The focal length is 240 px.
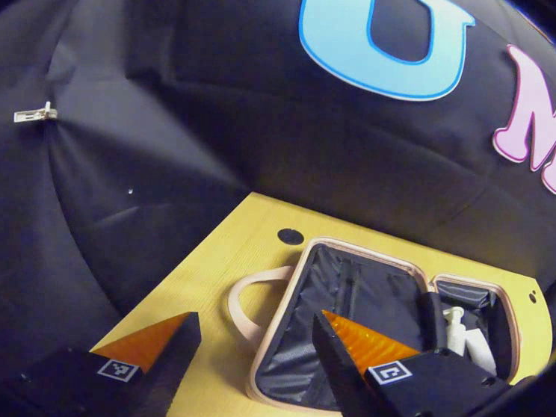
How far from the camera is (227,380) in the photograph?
20.8 cm

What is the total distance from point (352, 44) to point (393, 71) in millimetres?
79

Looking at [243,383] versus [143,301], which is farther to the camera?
[143,301]

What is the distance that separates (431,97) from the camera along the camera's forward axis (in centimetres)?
29.9

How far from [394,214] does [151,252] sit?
0.588m

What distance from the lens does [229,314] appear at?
0.297 m

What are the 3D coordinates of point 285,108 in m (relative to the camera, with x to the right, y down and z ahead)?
(0.016, -0.199, 0.388)

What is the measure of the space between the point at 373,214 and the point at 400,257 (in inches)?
5.19

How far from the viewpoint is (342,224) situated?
0.558 metres

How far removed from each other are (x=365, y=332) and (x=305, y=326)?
0.162 m

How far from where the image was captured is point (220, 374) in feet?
0.700

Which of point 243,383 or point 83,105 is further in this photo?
point 83,105

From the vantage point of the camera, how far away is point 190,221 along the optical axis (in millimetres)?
576

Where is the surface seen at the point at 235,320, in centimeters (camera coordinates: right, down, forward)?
(-5.1, 16.2, 26.9)

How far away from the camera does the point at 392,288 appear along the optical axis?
0.344 meters

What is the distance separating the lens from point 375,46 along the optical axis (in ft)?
0.874

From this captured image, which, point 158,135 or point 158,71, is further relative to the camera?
point 158,135

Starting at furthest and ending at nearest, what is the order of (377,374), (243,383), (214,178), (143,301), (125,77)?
(214,178)
(125,77)
(143,301)
(243,383)
(377,374)

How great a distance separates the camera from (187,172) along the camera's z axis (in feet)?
1.667

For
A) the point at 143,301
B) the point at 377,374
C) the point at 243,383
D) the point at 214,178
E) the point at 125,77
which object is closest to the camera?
the point at 377,374

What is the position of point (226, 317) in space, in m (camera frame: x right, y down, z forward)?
(-0.068, 0.170, 0.291)

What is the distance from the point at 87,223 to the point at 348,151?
582 mm

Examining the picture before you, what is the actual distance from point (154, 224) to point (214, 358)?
41.1 cm
